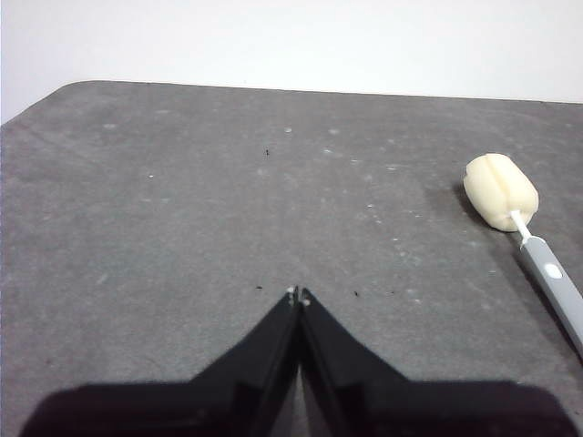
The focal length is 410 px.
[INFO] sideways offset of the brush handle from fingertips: 0.188 m right.
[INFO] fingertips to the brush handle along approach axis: 0.156 m.
